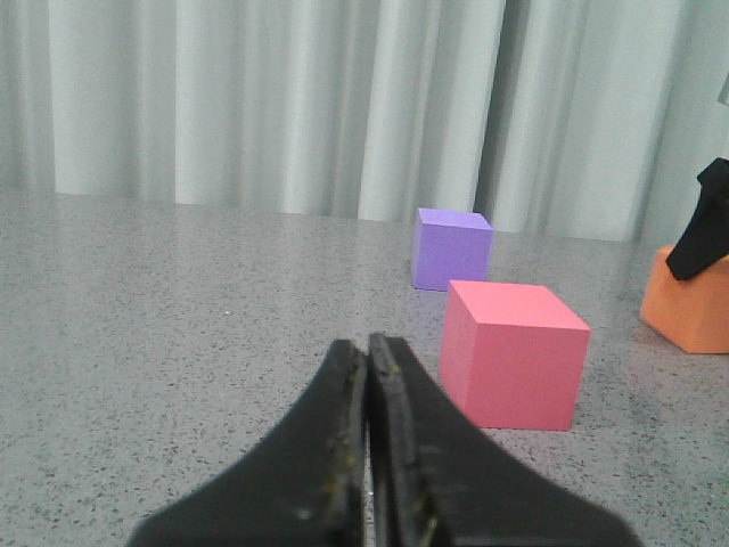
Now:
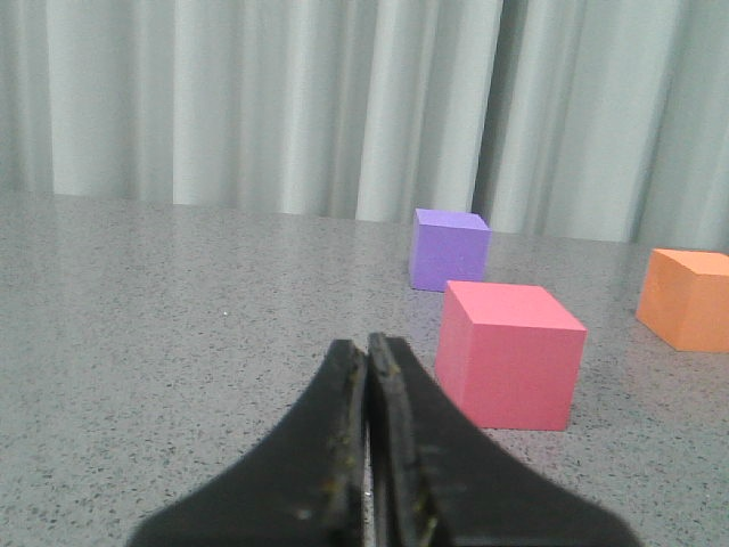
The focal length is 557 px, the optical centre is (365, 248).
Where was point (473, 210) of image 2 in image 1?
[475, 209]
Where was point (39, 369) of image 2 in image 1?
[41, 368]
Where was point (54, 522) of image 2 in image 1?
[56, 521]
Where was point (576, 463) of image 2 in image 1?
[580, 463]
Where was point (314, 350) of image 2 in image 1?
[317, 349]
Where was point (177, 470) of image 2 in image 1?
[180, 469]
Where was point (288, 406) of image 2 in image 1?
[290, 405]
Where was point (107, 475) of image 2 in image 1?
[110, 474]
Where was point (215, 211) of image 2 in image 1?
[217, 210]
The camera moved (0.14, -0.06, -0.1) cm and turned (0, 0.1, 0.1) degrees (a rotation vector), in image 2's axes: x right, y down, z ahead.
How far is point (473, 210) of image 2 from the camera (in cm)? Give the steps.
Same point in image 1: (475, 209)
Lens distortion: small
With the camera's turn undone = (475, 209) rotated by (0, -0.1, -0.1) degrees = (474, 209)
Parallax in x = 474 - 473 = 1 px, too small to triangulate
Depth ~ 74.8 cm
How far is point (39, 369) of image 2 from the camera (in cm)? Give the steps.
Same point in image 1: (41, 368)
Lens distortion: small
With the camera's turn undone = (41, 368) rotated by (0, -0.1, -0.1) degrees = (40, 369)
Parallax in x = 40 - 39 = 1 px, too small to triangulate
Depth ~ 31.2 cm
